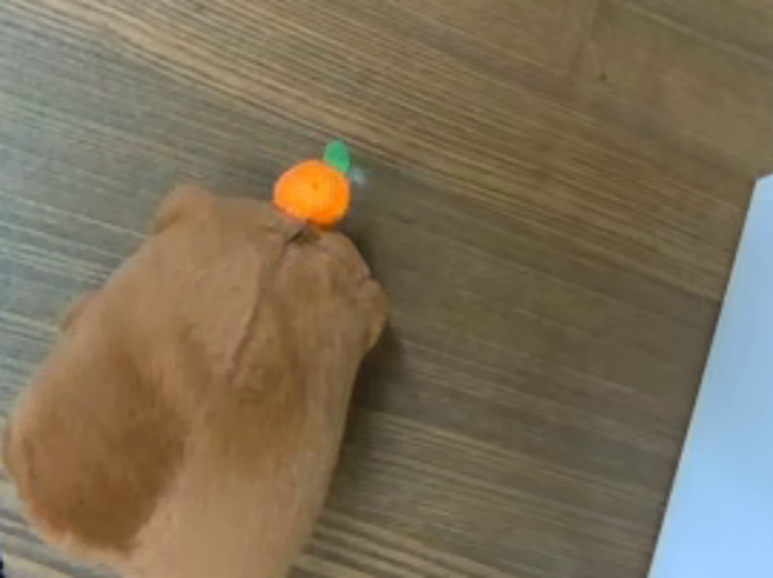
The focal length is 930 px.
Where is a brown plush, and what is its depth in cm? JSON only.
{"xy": [173, 433], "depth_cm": 21.8}
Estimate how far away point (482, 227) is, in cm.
33.9
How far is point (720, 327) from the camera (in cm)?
35.8
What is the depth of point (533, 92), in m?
0.357
